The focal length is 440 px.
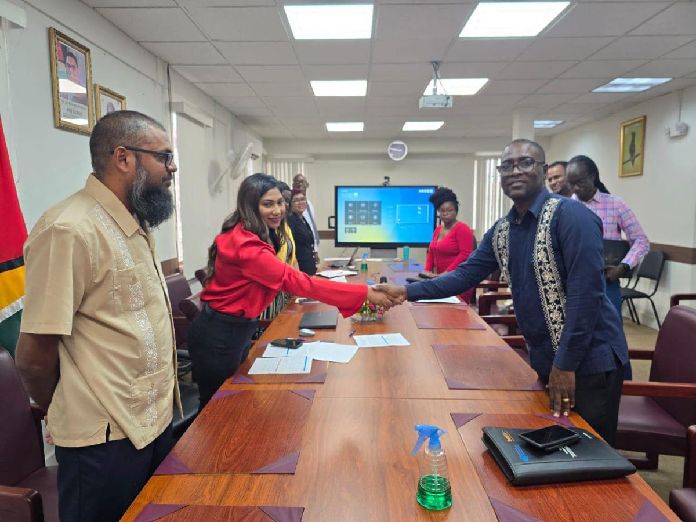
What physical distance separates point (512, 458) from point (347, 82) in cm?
426

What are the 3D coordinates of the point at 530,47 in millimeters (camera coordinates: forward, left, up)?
(3578, -1502, 1754)

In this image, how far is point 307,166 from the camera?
350 inches

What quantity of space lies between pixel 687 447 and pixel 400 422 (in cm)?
97

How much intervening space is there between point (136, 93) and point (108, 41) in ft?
1.60

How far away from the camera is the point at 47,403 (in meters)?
1.20

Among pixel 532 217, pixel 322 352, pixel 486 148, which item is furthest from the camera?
pixel 486 148

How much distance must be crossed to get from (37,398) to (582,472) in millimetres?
1406

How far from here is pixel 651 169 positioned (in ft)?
17.9

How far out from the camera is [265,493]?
1.02 m

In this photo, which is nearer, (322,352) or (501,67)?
(322,352)

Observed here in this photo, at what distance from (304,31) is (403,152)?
4.89m

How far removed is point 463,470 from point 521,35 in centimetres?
332

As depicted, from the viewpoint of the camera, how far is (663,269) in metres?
5.23

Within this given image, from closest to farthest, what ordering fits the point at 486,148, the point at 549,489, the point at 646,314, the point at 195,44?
the point at 549,489, the point at 195,44, the point at 646,314, the point at 486,148

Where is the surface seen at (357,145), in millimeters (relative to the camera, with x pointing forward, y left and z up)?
(8461, -186, 2246)

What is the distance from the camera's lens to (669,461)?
2523 millimetres

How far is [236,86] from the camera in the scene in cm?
473

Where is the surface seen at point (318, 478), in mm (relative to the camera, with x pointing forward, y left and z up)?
(1076, 74, -536)

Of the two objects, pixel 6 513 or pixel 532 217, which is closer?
pixel 6 513

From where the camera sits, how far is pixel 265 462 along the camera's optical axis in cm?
114

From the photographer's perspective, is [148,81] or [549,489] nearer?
[549,489]

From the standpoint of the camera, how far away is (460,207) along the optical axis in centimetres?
897
